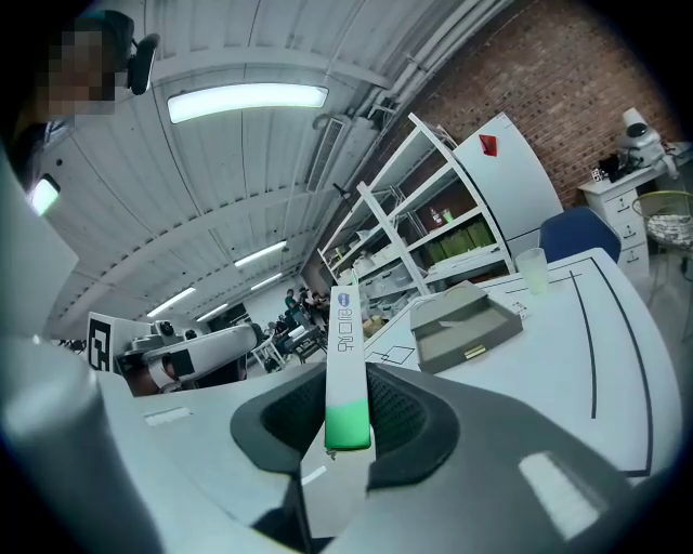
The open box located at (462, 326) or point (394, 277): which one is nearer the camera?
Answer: the open box located at (462, 326)
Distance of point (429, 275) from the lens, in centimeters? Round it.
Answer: 173 cm
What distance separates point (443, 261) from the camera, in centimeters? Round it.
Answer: 166 cm
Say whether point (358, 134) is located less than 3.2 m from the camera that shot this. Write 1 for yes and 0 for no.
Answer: 1
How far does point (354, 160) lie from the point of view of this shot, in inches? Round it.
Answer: 84 in
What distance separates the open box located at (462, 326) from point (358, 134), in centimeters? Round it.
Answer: 230 cm
